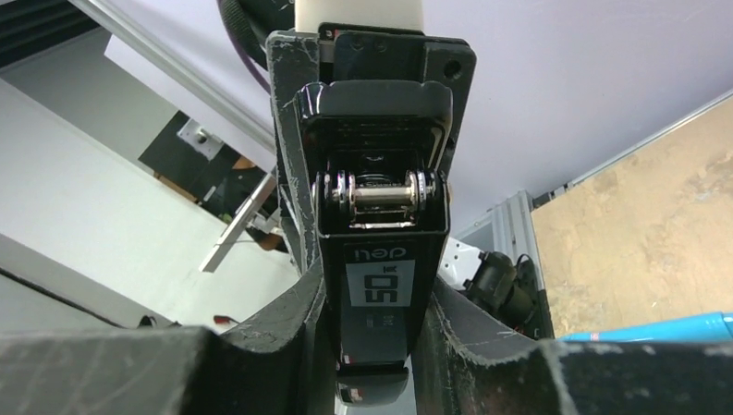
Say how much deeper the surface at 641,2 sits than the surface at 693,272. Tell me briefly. The surface at 641,2 sits deeper in the scene than the surface at 693,272, by 0.100 m.
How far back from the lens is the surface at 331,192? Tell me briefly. Looking through the camera, the surface at 331,192 is about 0.078 m away.
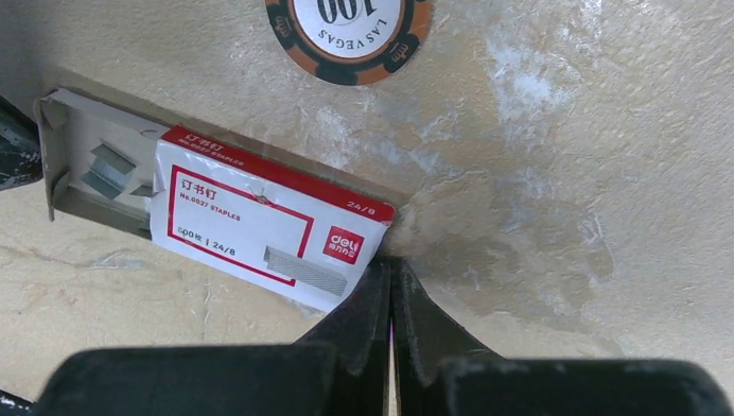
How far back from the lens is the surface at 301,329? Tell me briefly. Looking through the camera, the surface at 301,329 is about 0.173 m away.
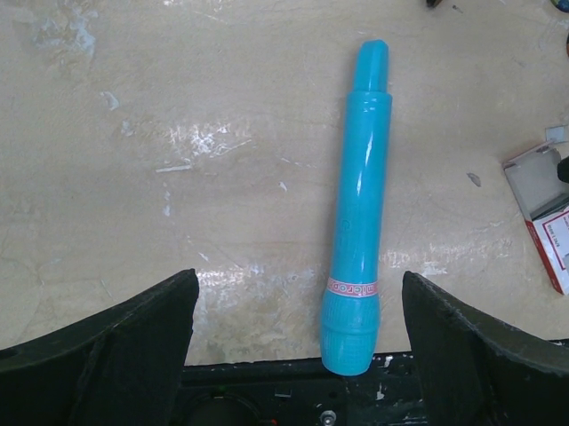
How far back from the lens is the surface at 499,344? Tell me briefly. Looking through the camera, the surface at 499,344 is about 0.074 m away.
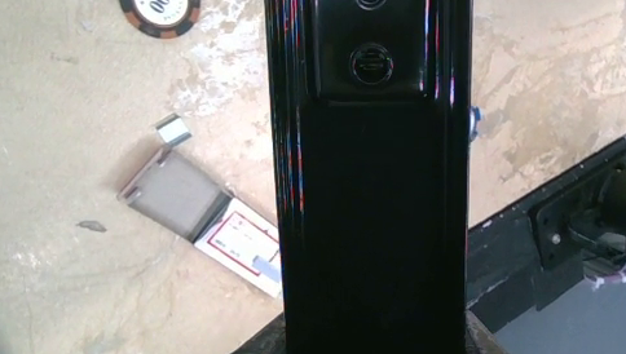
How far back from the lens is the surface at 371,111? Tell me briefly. Looking through the camera, the surface at 371,111 is about 0.095 m away.
